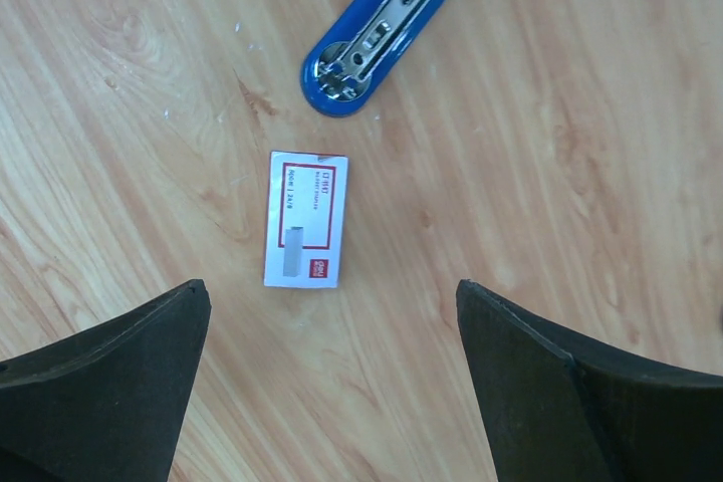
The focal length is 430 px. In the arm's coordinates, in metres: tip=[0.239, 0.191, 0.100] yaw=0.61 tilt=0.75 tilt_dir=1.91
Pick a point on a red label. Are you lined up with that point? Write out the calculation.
Red label: at (316, 263)
Where the gripper would land, going straight down: (290, 251)
Offset right in the image ≈ 0.013 m
Offset up in the image ≈ -0.007 m
Image right, in the arm's axes = (cos(yaw), sin(yaw)) = (cos(0.61), sin(0.61)) = (0.820, 0.573)
Image up, in the arm's axes = (-sin(yaw), cos(yaw)) = (-0.573, 0.820)
Move = offset right * image right + offset up * image up = 0.013 * (0.820, 0.573) + (-0.007) * (-0.573, 0.820) = (0.015, 0.002) m
Target = tip + move = (0.239, 0.191) + (0.015, 0.002) = (0.254, 0.193) m
Length of the move = sqrt(0.015^2 + 0.002^2) = 0.015 m
Lined up (within 0.02 m)? 0.015 < 0.02, so yes
